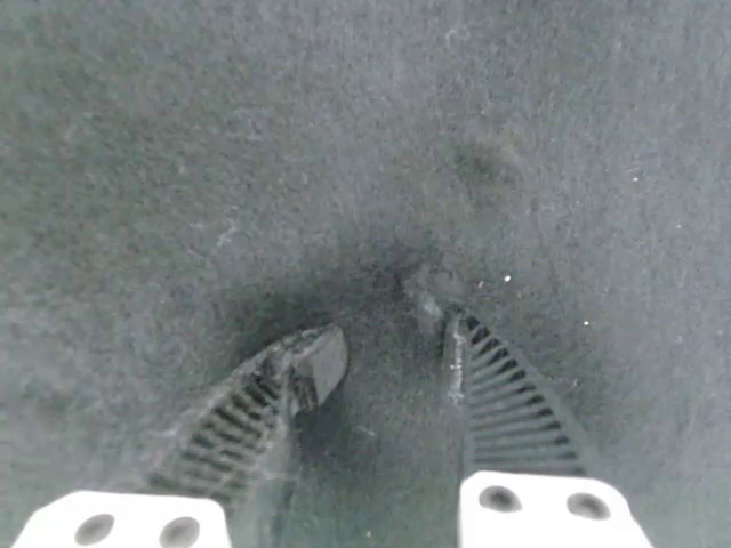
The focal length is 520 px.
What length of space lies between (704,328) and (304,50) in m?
0.118

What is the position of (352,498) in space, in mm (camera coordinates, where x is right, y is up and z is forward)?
(-2, -55, 124)

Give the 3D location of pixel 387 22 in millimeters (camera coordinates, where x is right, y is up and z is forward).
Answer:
(6, 49, 105)

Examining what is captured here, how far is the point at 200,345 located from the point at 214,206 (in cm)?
2.9

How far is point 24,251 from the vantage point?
97mm

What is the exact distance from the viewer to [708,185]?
0.125 meters

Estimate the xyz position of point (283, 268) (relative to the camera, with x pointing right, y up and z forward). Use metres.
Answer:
(-0.016, 0.000, 0.111)

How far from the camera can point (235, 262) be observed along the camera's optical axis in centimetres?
10.8

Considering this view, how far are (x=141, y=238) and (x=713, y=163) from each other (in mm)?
130

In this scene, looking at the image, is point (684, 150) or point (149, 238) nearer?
point (149, 238)

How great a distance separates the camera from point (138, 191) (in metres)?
0.100

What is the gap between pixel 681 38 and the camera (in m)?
0.118

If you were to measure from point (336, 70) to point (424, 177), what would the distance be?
2.9cm

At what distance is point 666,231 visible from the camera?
0.126 metres

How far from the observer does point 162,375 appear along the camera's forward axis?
10.7cm

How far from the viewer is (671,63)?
119 millimetres

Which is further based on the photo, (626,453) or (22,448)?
(626,453)

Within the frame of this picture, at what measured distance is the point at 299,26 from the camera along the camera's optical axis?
10.1 centimetres

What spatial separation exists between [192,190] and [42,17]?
0.038m

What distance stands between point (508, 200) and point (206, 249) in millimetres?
68
